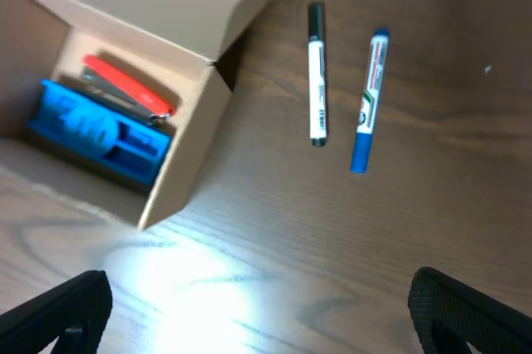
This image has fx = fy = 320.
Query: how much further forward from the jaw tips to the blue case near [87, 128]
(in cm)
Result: 22.8
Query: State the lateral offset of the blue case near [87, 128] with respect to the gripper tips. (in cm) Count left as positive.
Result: 16.6
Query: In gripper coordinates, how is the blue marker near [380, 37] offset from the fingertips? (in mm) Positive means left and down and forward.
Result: (-116, -65, 257)
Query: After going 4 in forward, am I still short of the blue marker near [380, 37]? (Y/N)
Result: Y
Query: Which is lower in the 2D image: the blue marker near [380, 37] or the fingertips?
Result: the fingertips
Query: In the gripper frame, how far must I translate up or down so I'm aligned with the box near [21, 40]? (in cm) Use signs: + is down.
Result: -6.3
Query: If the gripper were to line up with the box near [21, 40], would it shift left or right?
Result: left
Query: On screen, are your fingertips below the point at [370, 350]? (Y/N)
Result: N
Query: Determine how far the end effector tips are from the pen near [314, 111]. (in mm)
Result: 240
